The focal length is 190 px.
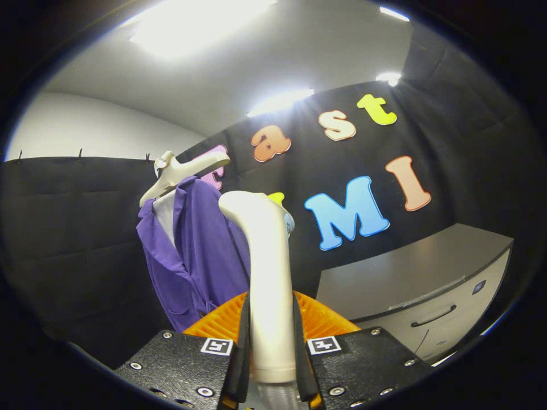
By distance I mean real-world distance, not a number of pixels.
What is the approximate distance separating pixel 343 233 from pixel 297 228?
8.85 inches

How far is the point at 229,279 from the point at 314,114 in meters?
1.022

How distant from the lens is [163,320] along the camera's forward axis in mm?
721

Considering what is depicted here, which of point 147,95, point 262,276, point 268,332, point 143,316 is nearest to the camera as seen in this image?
point 268,332

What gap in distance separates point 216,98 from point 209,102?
0.114 meters

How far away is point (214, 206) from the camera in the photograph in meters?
0.397

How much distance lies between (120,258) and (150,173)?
802 mm

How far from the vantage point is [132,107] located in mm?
1523

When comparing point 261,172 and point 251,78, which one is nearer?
point 261,172

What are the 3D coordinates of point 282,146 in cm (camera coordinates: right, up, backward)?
(5.2, 37.1, -97.7)

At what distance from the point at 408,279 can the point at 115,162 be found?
167.3cm

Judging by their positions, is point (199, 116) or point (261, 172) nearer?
point (261, 172)

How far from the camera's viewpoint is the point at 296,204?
2.995ft

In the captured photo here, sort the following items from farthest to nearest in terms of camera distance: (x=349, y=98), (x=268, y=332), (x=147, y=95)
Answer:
(x=147, y=95)
(x=349, y=98)
(x=268, y=332)

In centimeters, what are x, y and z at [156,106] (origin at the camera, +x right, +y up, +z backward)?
(-152.0, 151.7, -177.4)

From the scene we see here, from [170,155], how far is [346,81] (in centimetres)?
315.0

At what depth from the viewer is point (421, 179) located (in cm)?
67.0

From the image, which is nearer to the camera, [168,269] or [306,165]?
[168,269]

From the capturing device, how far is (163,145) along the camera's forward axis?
76.53 inches

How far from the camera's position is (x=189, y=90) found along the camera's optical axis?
1.757 meters

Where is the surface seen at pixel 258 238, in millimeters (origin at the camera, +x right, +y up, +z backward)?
(-11, -29, -139)

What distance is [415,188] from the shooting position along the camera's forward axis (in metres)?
0.684

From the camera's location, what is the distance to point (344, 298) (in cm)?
34.6
